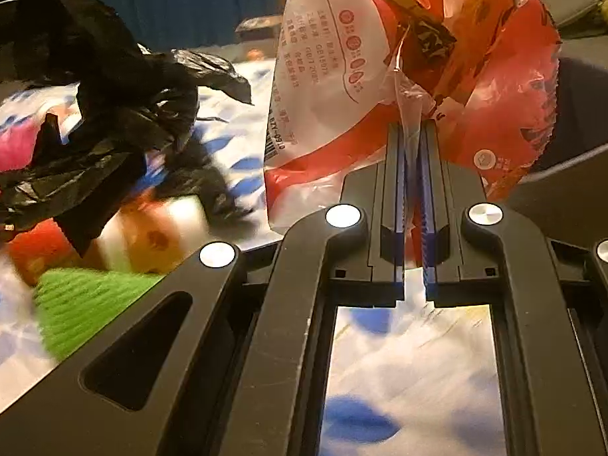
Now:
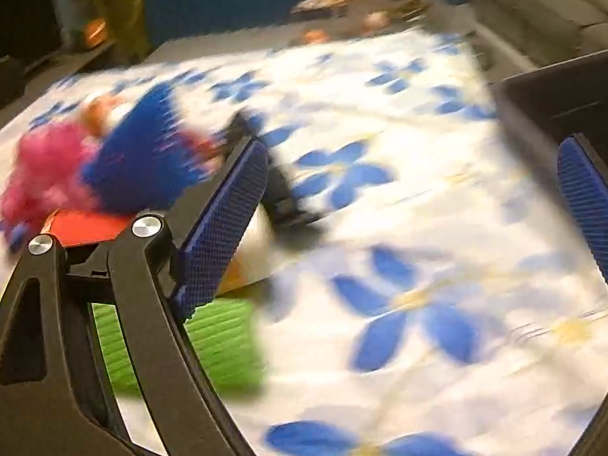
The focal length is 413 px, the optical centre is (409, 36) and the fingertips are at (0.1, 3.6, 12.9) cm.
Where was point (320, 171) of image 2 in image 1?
[254, 174]
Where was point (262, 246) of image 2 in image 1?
[200, 234]
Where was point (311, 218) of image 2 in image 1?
[244, 212]
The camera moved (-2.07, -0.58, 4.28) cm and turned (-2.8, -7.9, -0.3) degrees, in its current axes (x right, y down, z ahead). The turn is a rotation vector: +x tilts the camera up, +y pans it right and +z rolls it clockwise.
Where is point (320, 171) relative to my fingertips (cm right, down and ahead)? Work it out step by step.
In image 1: (254, 174)
Lens distortion: too large to triangulate
Depth by eye ≈ 36.9 cm
Right of the camera ≈ -8.4 cm
Down from the camera ≈ 12.7 cm
Offset = (right, down, depth) − fingertips = (-8.4, 12.7, 36.9) − (0.1, 3.6, 12.9) = (-8.5, 9.1, 24.0) cm
If I closed now, would that point be between the fingertips? no
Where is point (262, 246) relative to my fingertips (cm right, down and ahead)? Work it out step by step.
In image 1: (200, 234)
Lens distortion: too large to triangulate
Depth by eye ≈ 23.9 cm
Right of the camera ≈ -9.9 cm
Down from the camera ≈ 14.1 cm
Offset = (right, down, depth) − fingertips = (-9.9, 14.1, 23.9) − (0.1, 3.6, 12.9) = (-10.0, 10.5, 11.0) cm
If I closed now, would that point be between the fingertips? no
